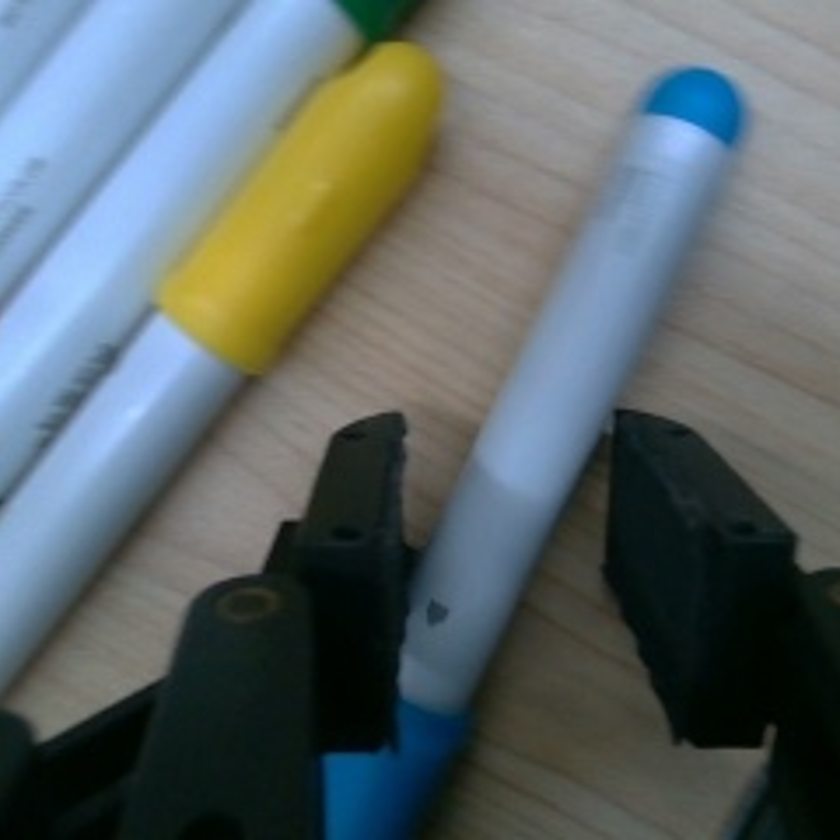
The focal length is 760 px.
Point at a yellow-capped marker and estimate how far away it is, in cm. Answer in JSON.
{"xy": [299, 211], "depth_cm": 9.6}
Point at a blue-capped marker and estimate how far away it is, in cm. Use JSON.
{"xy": [579, 334], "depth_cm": 9.8}
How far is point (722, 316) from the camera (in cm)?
11.0
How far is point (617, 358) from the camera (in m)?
0.100
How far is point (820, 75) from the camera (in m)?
0.109
